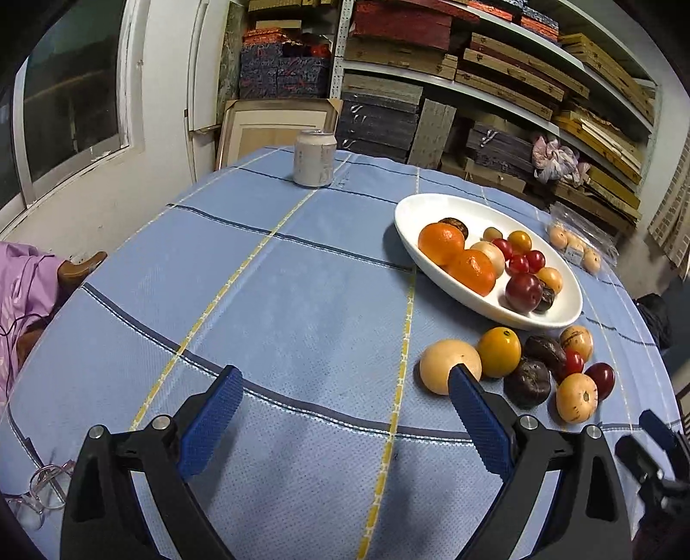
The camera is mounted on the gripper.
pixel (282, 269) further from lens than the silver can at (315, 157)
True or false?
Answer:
False
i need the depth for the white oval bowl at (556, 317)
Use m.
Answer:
The camera is 0.220 m from the white oval bowl at (556, 317).
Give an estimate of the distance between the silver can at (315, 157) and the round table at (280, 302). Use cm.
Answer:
Roughly 25.1 cm in a straight line.
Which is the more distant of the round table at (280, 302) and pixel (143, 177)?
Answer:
Farther: pixel (143, 177)
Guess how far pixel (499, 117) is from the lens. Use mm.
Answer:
It's 957 mm away.
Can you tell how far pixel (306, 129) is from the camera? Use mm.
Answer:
1099 mm, roughly.
